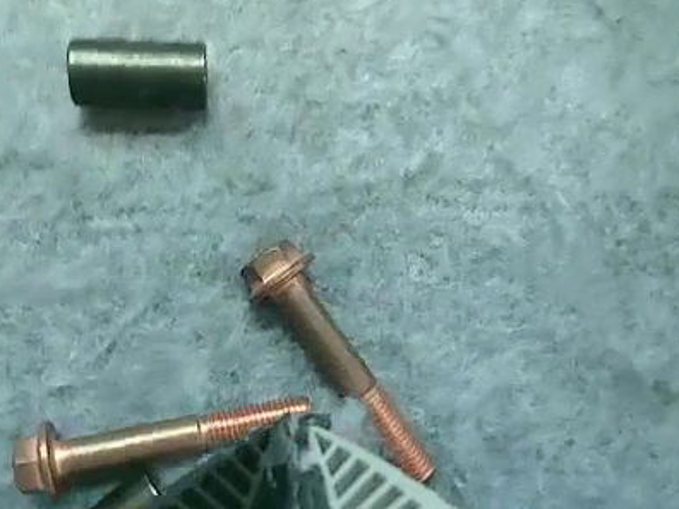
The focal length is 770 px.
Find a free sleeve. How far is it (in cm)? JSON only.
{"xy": [138, 74], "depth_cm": 20.2}
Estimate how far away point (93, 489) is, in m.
0.203
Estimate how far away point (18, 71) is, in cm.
21.3
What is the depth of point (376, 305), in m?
0.219
